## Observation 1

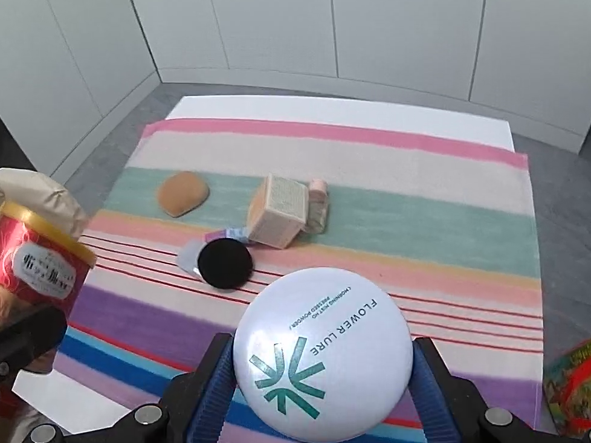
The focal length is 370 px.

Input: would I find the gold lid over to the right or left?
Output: left
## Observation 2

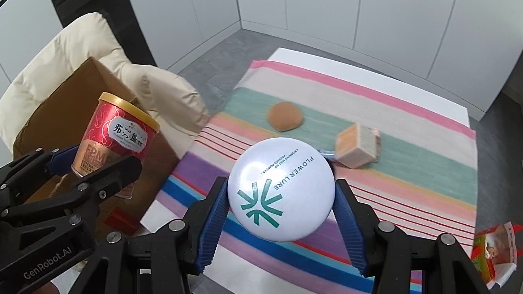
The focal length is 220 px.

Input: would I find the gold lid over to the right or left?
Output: left
